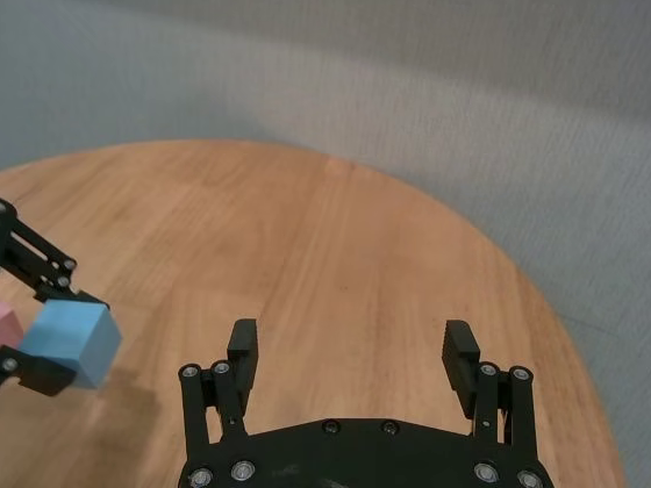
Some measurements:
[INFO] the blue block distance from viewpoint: 213 mm
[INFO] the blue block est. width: 43 mm
